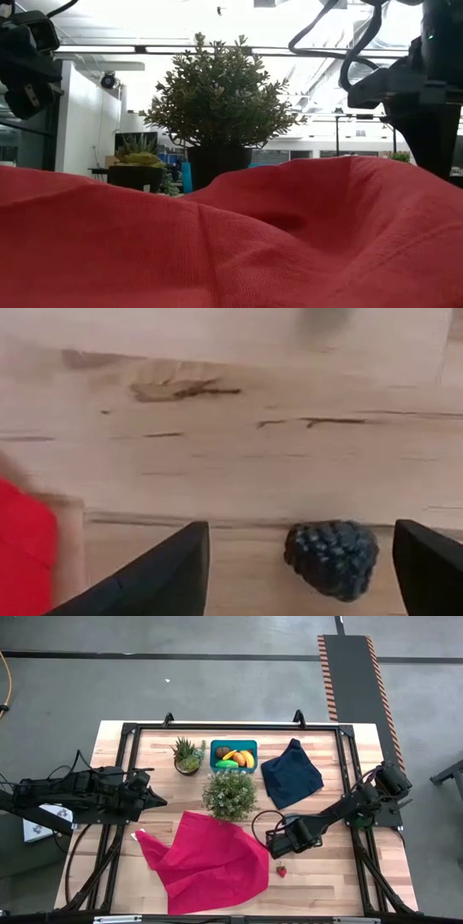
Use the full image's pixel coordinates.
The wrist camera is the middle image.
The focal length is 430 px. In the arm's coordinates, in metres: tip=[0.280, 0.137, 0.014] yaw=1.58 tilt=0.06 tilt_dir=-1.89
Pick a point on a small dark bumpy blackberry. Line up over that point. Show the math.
Small dark bumpy blackberry: pixel (334, 558)
Where the gripper would land: (305, 498)
Gap right in the image ≈ 0.008 m
Gap up in the image ≈ -0.010 m
Image right, in the arm's axes = (cos(yaw), sin(yaw)) = (cos(1.58), sin(1.58)) = (-0.009, 1.000)
Image up, in the arm's axes = (-sin(yaw), cos(yaw)) = (-1.000, -0.009)
Move = gap right × image right + gap up × image up = 0.008 × (-0.009, 1.000) + (-0.010) × (-1.000, -0.009) = (0.010, 0.008) m
Target = tip + move = (0.280, 0.137) + (0.010, 0.008) = (0.290, 0.145) m
Distance to move = √(0.010² + 0.008²) = 0.013 m
Lined up before moving (within 0.02 m)? 0.013 < 0.02, so yes
